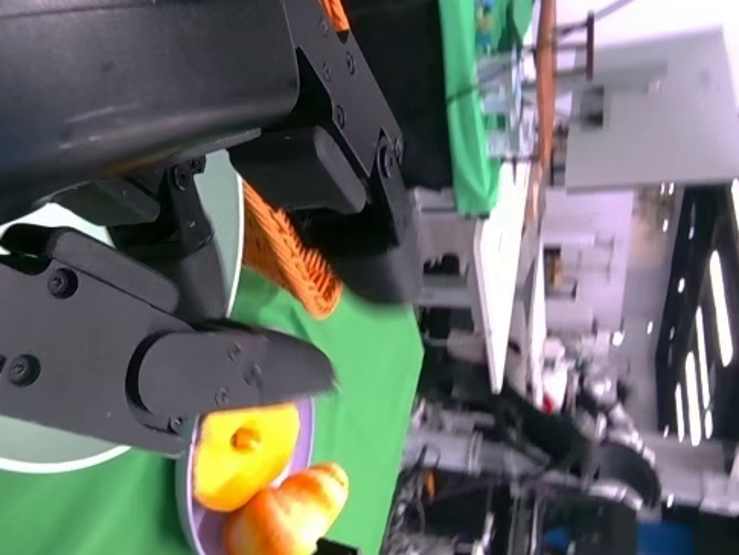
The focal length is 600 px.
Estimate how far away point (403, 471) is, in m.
3.117
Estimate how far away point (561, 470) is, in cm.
207.2
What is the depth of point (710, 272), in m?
4.836
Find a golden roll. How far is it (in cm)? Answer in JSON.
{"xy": [279, 522], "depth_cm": 42.7}
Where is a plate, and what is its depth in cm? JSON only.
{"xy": [197, 542], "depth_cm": 41.2}
